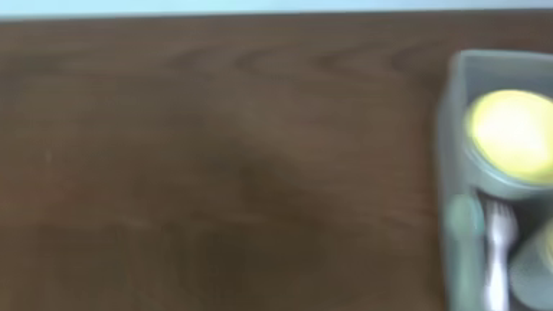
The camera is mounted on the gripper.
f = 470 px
**Which is nearest the camera out of the point at (376, 92) and the point at (32, 300)?**
The point at (32, 300).

**distance from camera to the point at (437, 7)?**
72.9 cm.

**Ranking the point at (252, 216) and the point at (52, 53) by distance from the camera, which comes out farther?**
The point at (52, 53).

**Please identify which of the point at (465, 196) and the point at (187, 74) is nearest the camera.**
The point at (465, 196).

**how far is the point at (32, 300) from the point at (52, 53) in real life**
35.7 cm.

**How distant is the point at (437, 7) from the point at (376, 92)?**
19.6 cm.

